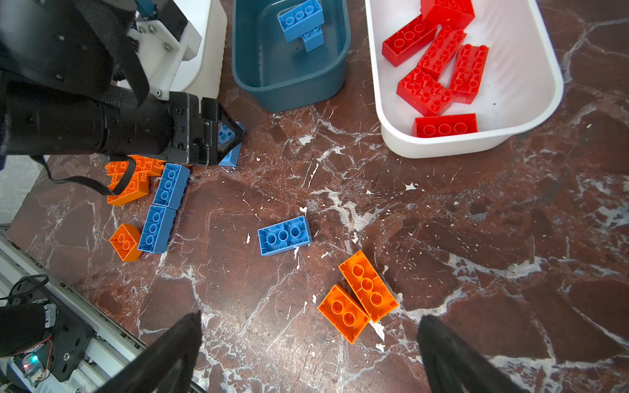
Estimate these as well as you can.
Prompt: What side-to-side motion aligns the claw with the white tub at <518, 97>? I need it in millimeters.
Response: 240 to the right

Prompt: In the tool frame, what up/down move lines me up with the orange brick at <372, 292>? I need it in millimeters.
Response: 107 down

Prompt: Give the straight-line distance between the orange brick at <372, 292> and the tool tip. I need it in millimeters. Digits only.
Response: 171

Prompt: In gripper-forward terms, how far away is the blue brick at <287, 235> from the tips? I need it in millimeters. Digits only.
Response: 176

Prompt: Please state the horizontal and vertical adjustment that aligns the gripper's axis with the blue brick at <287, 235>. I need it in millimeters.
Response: 22 to the left and 83 down

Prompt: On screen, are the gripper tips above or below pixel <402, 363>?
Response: above

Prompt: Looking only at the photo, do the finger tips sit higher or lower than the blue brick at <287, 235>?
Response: lower

